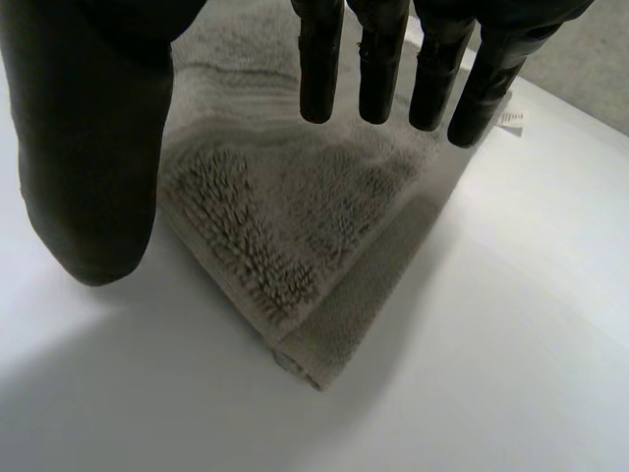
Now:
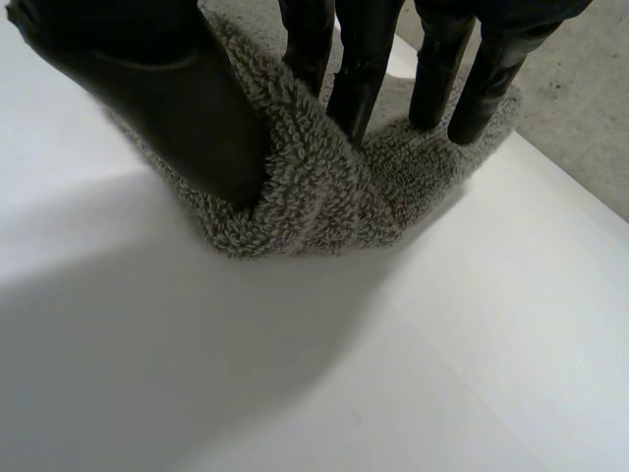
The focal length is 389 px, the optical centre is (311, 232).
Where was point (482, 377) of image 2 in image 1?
[503, 275]
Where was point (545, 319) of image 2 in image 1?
[556, 226]
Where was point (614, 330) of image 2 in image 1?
[623, 229]
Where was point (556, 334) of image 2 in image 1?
[568, 237]
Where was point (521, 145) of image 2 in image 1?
[518, 83]
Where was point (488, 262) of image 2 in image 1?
[498, 185]
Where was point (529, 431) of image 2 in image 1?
[550, 313]
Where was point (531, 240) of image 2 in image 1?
[536, 163]
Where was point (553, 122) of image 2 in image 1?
[546, 56]
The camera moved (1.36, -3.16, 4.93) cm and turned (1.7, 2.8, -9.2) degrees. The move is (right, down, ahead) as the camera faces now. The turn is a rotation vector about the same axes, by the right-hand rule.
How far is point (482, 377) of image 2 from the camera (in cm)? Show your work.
Same point in image 1: (503, 275)
Lens distortion: small
Corrected for the turn = (503, 275) rotated by (-1.7, -2.8, 9.2) degrees = (471, 314)
Parallax in y = 314 - 377 = -63 px
Pixels from centre = 314 - 232 = 82 px
Depth = (focal length · move down - pixels from centre · move ahead) / parallax = (389 · (-3.16) - 82 · 4.93) / (-63) = (-1229.24 - 404.26) / (-63) = -1633.5 / (-63) = 25.9 cm
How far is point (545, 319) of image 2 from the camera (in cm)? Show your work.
Same point in image 1: (556, 226)
Lens distortion: small
Corrected for the turn = (556, 226) rotated by (-1.7, -2.8, 9.2) degrees = (528, 274)
Parallax in y = 274 - 319 = -45 px
Pixels from centre = 274 - 232 = 42 px
Depth = (focal length · move down - pixels from centre · move ahead) / parallax = (389 · (-3.16) - 42 · 4.93) / (-45) = (-1229.24 - 207.06) / (-45) = -1436.3 / (-45) = 31.9 cm
